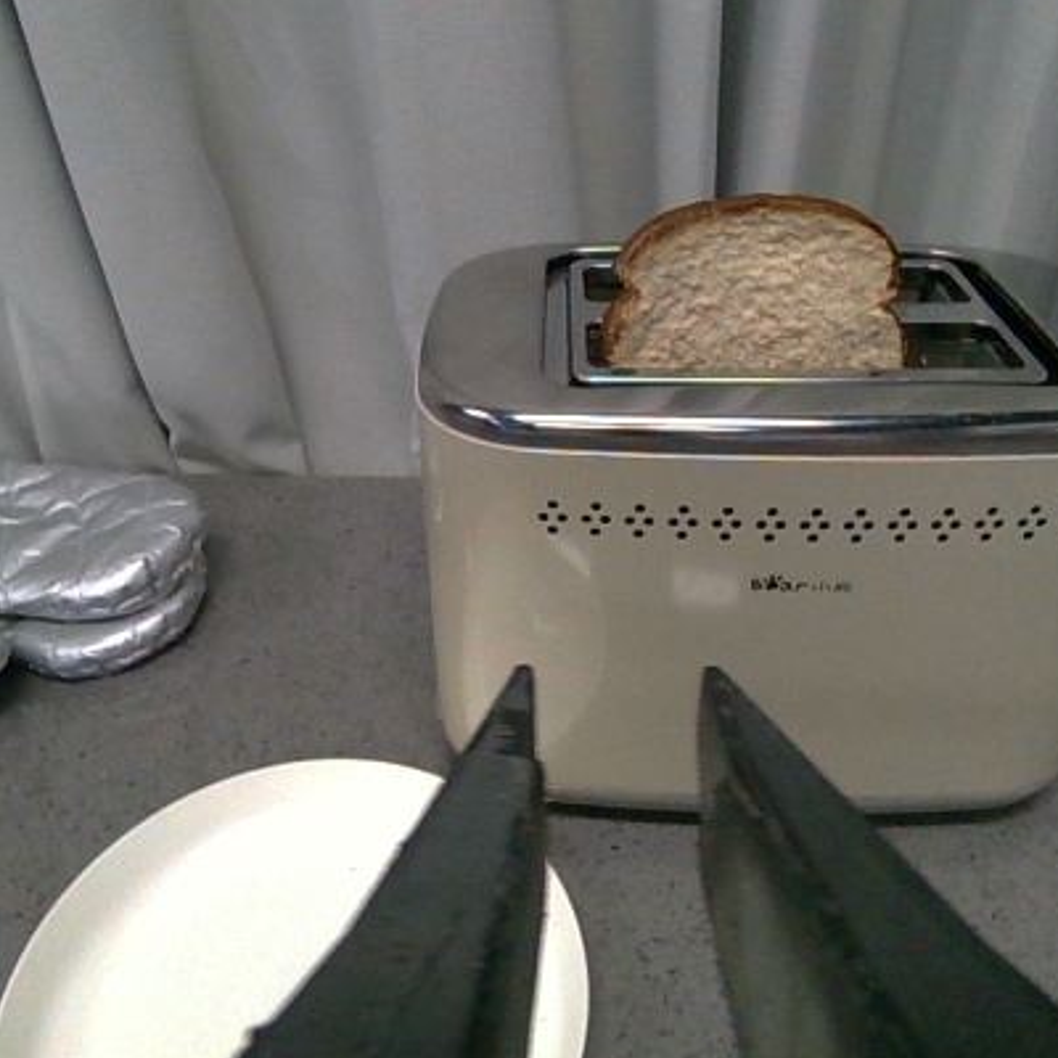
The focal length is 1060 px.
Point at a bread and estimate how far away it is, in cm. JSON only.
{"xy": [757, 289], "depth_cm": 34.1}
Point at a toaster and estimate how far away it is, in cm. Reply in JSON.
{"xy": [800, 551], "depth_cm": 32.6}
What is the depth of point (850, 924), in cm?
6.7
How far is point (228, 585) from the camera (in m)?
0.534
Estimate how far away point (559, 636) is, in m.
0.354
